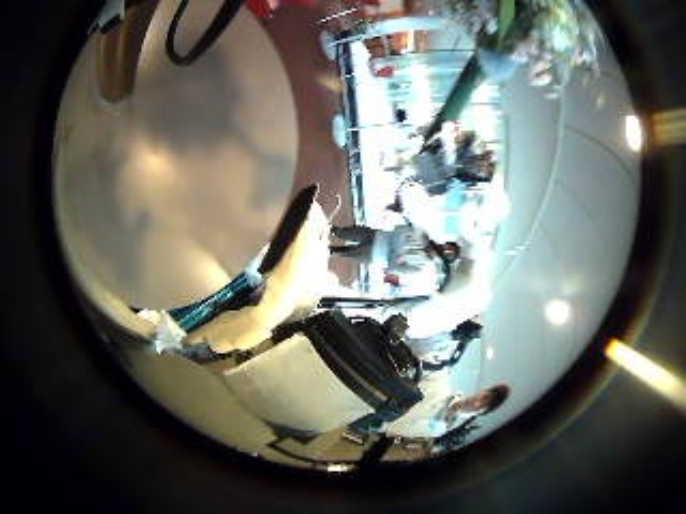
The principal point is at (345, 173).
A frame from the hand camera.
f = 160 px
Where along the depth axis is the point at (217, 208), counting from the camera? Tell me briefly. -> Around 34.3 centimetres.
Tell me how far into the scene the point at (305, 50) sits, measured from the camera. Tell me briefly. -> That's 198.3 centimetres.
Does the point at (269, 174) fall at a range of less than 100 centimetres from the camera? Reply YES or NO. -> YES
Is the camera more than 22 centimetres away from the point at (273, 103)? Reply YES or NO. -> YES
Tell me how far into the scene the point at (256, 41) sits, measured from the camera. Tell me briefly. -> Depth: 41.6 centimetres.
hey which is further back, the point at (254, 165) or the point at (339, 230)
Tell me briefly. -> The point at (339, 230) is the more distant one.
